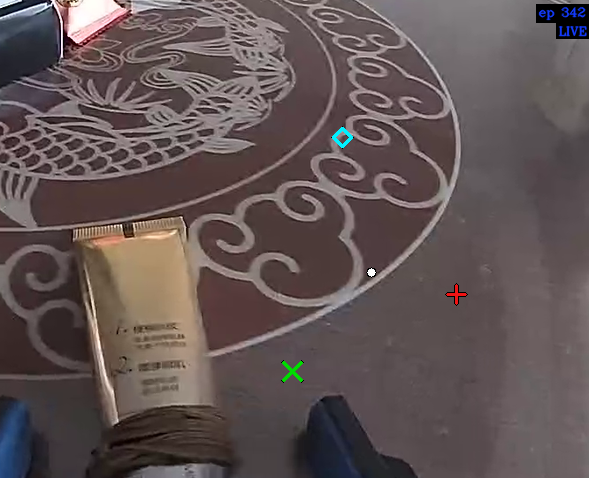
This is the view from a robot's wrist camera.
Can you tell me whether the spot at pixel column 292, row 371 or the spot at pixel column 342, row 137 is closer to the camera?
Out of the spot at pixel column 292, row 371 and the spot at pixel column 342, row 137, closest to the camera is the spot at pixel column 292, row 371.
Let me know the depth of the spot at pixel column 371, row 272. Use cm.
The distance from the camera to the spot at pixel column 371, row 272 is 17.5 cm.
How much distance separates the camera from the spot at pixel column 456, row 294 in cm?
In this image, the depth of the spot at pixel column 456, row 294 is roughly 17.5 cm.
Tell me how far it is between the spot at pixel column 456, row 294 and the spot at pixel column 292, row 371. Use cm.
A string stretched from the spot at pixel column 456, row 294 to the spot at pixel column 292, row 371 would measure 6.4 cm.
